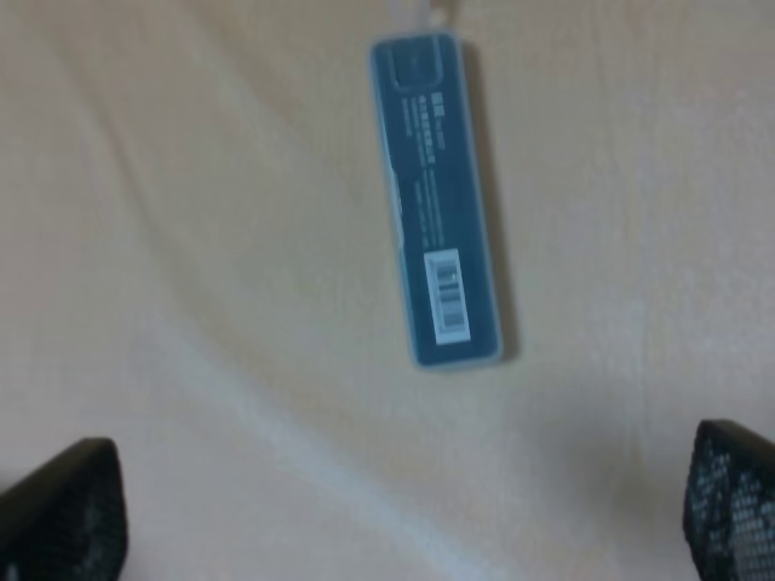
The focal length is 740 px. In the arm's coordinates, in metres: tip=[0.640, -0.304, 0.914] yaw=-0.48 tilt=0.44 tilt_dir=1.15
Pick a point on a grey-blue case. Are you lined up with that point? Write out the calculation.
Grey-blue case: at (418, 73)
Going straight down, the gripper lands at: (393, 386)
Error right in the picture ≈ 0.008 m
Error up in the picture ≈ 0.116 m
Picture right, in the arm's axes = (cos(yaw), sin(yaw)) = (cos(-0.48), sin(-0.48)) = (0.887, -0.462)
Picture up, in the arm's axes = (-sin(yaw), cos(yaw)) = (0.462, 0.887)
Move = error right × picture right + error up × picture up = 0.008 × (0.887, -0.462) + 0.116 × (0.462, 0.887) = (0.061, 0.099) m
Target = tip + move = (0.640, -0.304) + (0.061, 0.099) = (0.701, -0.205) m
Distance to move = √(0.061² + 0.099²) = 0.116 m
Lined up (within 0.02 m)? 0.116 ≥ 0.02, so no
